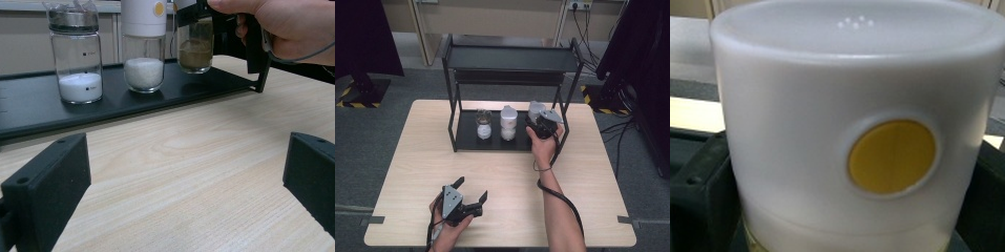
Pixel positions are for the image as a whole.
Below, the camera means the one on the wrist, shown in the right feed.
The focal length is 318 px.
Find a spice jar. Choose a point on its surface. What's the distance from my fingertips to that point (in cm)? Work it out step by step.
Where the fingertips would meet: pixel (837, 145), depth ~ 11.2 cm
Spice jar: pixel (864, 133), depth ~ 4.4 cm
Ahead = object depth - fingertip depth = 4.4 - 11.2 = -6.8 cm
Right of the fingertips ~ -0.2 cm
Down from the fingertips ~ -0.6 cm
Distance = sqrt(ahead**2 + right**2 + down**2) = sqrt((-6.8)**2 + (-0.2)**2 + (-0.6)**2) = 6.8 cm
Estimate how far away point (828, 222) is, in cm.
5.3
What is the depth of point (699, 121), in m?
0.303
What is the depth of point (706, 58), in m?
1.820
